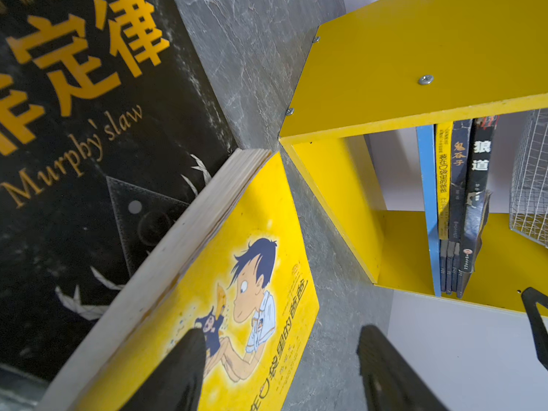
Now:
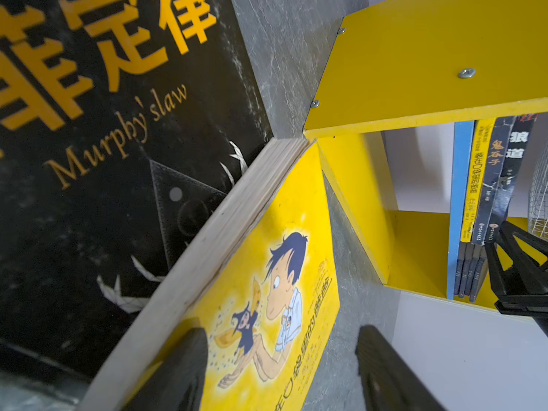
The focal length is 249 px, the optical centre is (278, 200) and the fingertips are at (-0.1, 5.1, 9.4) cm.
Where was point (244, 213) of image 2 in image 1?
[203, 223]
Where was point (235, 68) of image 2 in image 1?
[192, 86]
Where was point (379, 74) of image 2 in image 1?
[348, 82]
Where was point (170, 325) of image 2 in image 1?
[125, 331]
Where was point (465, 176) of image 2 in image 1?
[433, 176]
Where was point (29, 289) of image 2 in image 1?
out of view
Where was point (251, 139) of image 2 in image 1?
[214, 151]
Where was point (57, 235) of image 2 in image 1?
[13, 250]
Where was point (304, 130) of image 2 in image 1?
[279, 137]
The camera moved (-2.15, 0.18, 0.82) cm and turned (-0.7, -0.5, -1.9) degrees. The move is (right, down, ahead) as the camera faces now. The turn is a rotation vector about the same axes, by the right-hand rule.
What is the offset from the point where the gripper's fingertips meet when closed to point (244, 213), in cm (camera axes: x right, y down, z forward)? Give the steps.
In image 1: (203, 223)
Lens distortion: small
Without the rotation = (203, 223) rotated by (0.7, 0.5, 1.9) degrees = (205, 217)
Disparity in x = 205 - 244 = -39 px
Pixels from centre = 205 - 278 = -73 px
Depth = (focal length * move right - pixels from centre * move ahead) / disparity = (249 * (-2.15) - (-73) * 0.82) / (-39) = (-535.35 - (-59.86)) / (-39) = -475.49 / (-39) = 12.2 cm
Right of the camera = (x - centre x) * depth / focal length = (244 - 278) * 12.2 / 249 = -1.7 cm
Down from the camera = (y - centre y) * depth / focal length = (213 - 200) * 12.2 / 249 = 0.6 cm
From the fingertips = (right, down, depth) - fingertips = (-1.7, 0.6, 12.2) - (-0.1, 5.1, 9.4) = (-1.6, -4.5, 2.8) cm
Would the fingertips close on that exact spot? no
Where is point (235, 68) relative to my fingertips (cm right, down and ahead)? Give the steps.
In image 1: (192, 86)
Lens distortion: small
Without the rotation = (192, 86) rotated by (0.7, 0.5, 1.9) degrees = (198, 80)
Disparity in x = 198 - 235 = -37 px
Pixels from centre = 198 - 278 = -80 px
Depth = (focal length * move right - pixels from centre * move ahead) / disparity = (249 * (-2.15) - (-80) * 0.82) / (-37) = (-535.35 - (-65.6)) / (-37) = -469.75 / (-37) = 12.7 cm
Right of the camera: about -2.2 cm
Down from the camera: about -6.3 cm
From the fingertips = (right, down, depth) - fingertips = (-2.2, -6.3, 12.7) - (-0.1, 5.1, 9.4) = (-2.1, -11.4, 3.3) cm
Would the fingertips close on that exact spot? no
